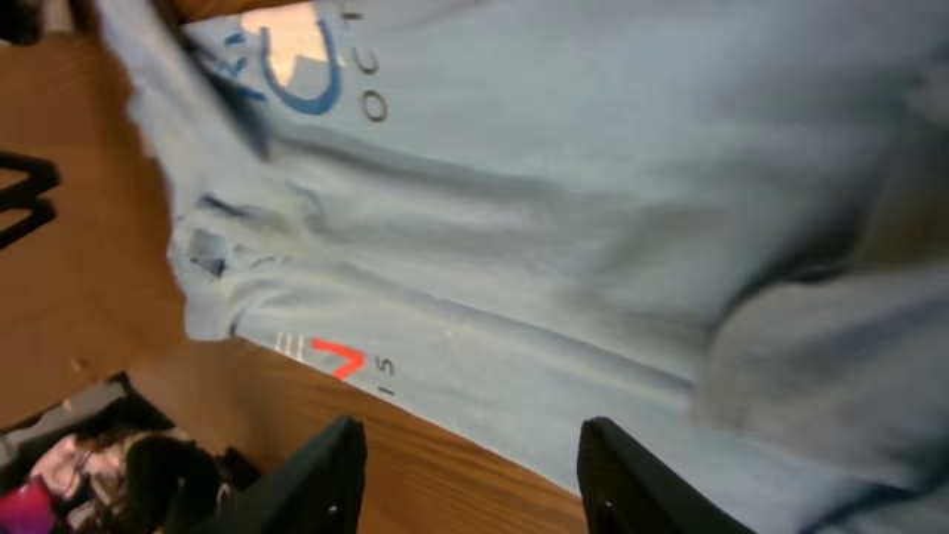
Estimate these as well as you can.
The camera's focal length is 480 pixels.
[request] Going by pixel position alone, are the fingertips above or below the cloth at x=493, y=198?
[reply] below
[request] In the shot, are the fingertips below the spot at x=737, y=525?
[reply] no
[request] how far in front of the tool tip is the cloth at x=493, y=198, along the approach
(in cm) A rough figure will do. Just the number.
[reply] 11
